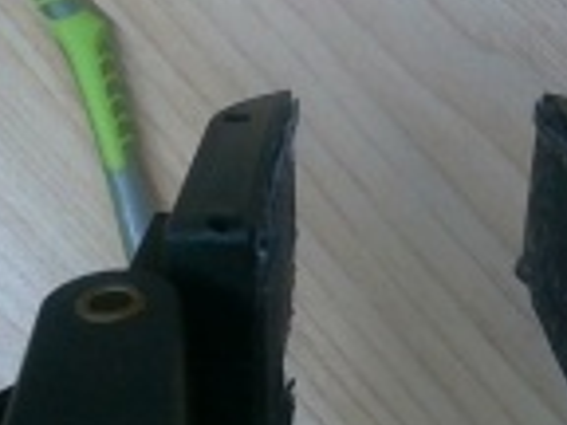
- Tell me by how much the toothbrush near (72, 53) is farther from the camera than point (155, 340).
- Depth difference is 4.6 inches.
- Tell me the distance from the camera to point (41, 1).
- About 7.4 inches from the camera.
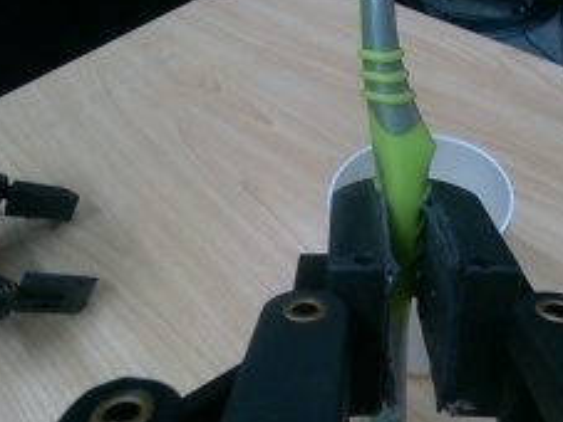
- Tell me the distance from the camera to point (554, 237).
- About 11.9 inches from the camera.
